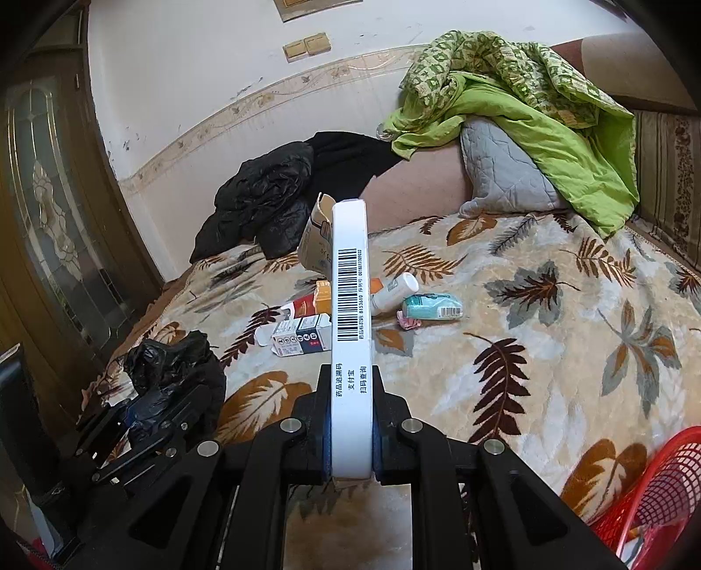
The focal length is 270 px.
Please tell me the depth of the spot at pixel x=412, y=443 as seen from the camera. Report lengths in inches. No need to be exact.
Looks like 3 inches.
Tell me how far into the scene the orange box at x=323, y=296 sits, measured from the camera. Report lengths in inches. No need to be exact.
It's about 15 inches away.
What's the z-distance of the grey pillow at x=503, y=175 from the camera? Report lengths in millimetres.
Around 495 millimetres.
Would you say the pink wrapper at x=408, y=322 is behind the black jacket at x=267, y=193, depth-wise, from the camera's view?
nope
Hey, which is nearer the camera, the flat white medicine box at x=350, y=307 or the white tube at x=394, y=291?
The flat white medicine box is closer to the camera.
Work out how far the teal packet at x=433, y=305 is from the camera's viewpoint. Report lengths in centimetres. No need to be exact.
Roughly 32 centimetres from the viewpoint.
